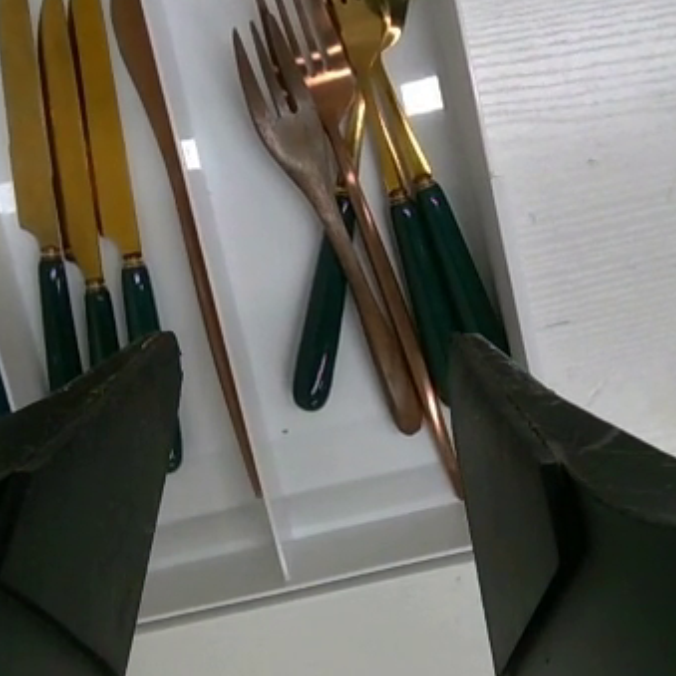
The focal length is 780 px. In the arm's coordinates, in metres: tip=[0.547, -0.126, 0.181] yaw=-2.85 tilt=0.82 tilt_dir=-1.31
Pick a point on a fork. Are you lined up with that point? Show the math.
Fork: at (286, 118)
Where the gripper would land if lowered straight down: (312, 280)
Error right in the picture ≈ -0.008 m
Error up in the picture ≈ 0.060 m
Picture right, in the arm's axes = (cos(yaw), sin(yaw)) = (cos(-2.85), sin(-2.85)) = (-0.958, -0.287)
Picture up, in the arm's axes = (-sin(yaw), cos(yaw)) = (0.287, -0.958)
Move = error right × picture right + error up × picture up = -0.008 × (-0.958, -0.287) + 0.060 × (0.287, -0.958) = (0.025, -0.055) m
New position = tip + move = (0.547, -0.126) + (0.025, -0.055) = (0.572, -0.181) m
Distance to move = √(0.025² + (-0.055)²) = 0.060 m
Lined up (within 0.02 m)? 0.060 ≥ 0.02, so no
